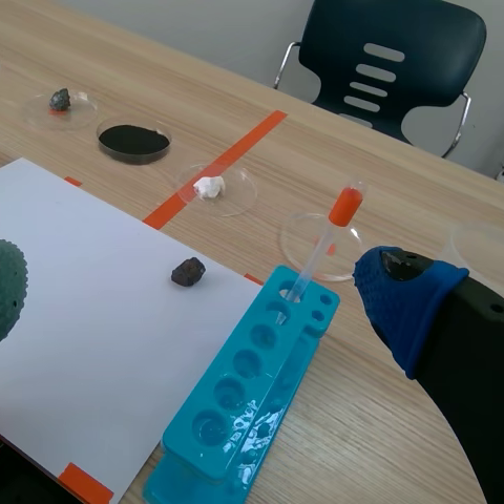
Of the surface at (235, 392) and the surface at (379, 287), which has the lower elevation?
surface at (235, 392)

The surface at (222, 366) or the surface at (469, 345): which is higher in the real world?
surface at (469, 345)

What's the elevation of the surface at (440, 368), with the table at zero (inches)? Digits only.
9

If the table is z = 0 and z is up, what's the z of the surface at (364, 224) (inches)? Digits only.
0

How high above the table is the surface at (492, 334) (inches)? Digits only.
9

